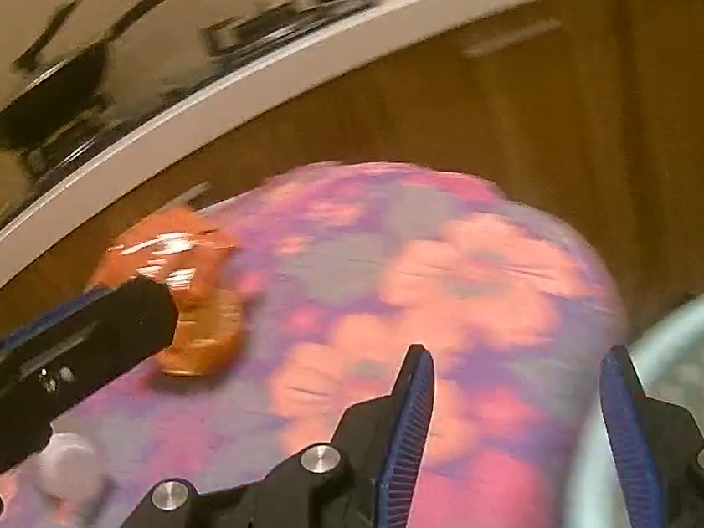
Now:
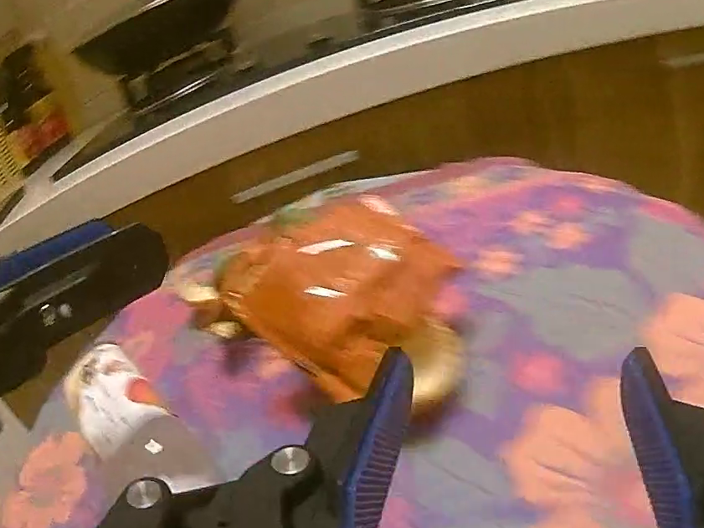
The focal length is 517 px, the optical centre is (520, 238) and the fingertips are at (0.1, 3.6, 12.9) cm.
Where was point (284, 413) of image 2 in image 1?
[143, 392]
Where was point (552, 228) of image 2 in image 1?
[335, 211]
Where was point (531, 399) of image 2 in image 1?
[293, 341]
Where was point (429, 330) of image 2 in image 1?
[217, 300]
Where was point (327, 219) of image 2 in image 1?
[142, 228]
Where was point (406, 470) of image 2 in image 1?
[210, 409]
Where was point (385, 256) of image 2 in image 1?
[181, 248]
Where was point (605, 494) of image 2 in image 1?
[336, 403]
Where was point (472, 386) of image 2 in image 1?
[258, 340]
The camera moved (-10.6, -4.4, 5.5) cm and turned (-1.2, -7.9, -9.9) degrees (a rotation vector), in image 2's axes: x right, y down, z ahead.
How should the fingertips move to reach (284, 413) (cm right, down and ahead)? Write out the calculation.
Match in image 1: (143, 392)
Lens distortion: large, but it has little effect on this depth
Without the rotation = (143, 392) rotated by (1.2, 7.9, 9.9) degrees = (227, 313)
Parallax in y = 313 − 413 = -100 px
Pixels from centre = 313 − 238 = 75 px
Depth = (focal length × move down − pixels from centre × move ahead) / parallax = (517 × (-4.4) − 75 × 5.5) / (-100) = (-2274.8 − 412.5) / (-100) = -2687.3 / (-100) = 26.9 cm
Right of the camera ≈ -14.0 cm
Down from the camera ≈ 10.3 cm
Offset = (right, down, depth) − fingertips = (-14.0, 10.3, 26.9) − (0.1, 3.6, 12.9) = (-14.1, 6.7, 14.0) cm
Would the fingertips close on that exact spot? no
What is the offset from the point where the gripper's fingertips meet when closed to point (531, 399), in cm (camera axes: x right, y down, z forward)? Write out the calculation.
Match in image 1: (293, 341)
Lens distortion: too large to triangulate
Depth by eye ≈ 24.1 cm
Right of the camera ≈ 0.5 cm
Down from the camera ≈ 7.8 cm
Offset = (right, down, depth) − fingertips = (0.5, 7.8, 24.1) − (0.1, 3.6, 12.9) = (0.4, 4.2, 11.2) cm
Would the fingertips close on that exact spot? no
